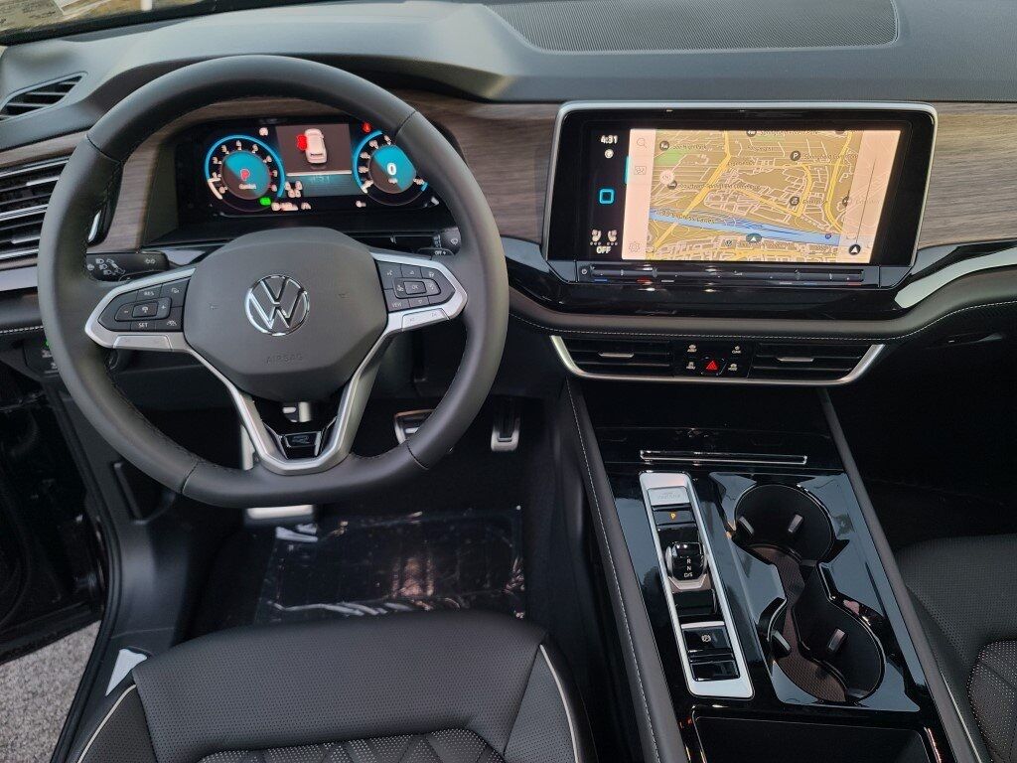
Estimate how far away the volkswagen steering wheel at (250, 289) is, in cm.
61.3
